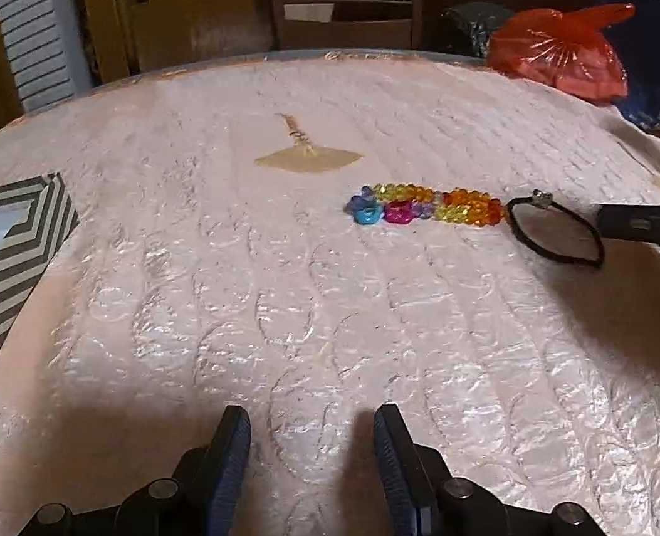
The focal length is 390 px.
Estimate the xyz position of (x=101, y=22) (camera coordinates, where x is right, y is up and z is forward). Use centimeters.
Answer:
(-58.9, 68.4, 74.3)

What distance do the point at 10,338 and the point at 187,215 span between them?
0.120 meters

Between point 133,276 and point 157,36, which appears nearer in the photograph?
point 133,276

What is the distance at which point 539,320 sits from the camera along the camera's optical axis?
15.7 cm

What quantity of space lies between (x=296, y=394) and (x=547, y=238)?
0.557 feet

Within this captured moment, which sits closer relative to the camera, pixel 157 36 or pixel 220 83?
pixel 220 83

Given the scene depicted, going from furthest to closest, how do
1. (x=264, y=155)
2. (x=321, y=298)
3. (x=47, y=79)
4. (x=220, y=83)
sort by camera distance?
(x=47, y=79)
(x=220, y=83)
(x=264, y=155)
(x=321, y=298)

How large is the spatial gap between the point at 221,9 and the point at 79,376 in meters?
0.966

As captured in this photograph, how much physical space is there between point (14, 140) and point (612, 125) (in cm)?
79.4

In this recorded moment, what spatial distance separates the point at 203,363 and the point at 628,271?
24.0 centimetres

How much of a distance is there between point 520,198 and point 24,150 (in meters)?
0.502

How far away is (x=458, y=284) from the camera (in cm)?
17.2

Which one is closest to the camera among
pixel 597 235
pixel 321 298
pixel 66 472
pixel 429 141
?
pixel 66 472

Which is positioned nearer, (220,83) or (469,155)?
(469,155)

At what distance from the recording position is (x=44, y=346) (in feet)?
0.460

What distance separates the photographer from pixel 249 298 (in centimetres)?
16.3

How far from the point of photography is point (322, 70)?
432mm

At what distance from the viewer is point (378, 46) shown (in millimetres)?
852

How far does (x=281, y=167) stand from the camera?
0.249 metres

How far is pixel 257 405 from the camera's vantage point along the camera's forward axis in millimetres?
126

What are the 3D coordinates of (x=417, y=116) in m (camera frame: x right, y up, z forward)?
(0.079, 0.139, 0.327)

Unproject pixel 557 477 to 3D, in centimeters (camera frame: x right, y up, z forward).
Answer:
(8.2, -7.0, 10.4)

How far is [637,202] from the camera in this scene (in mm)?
253
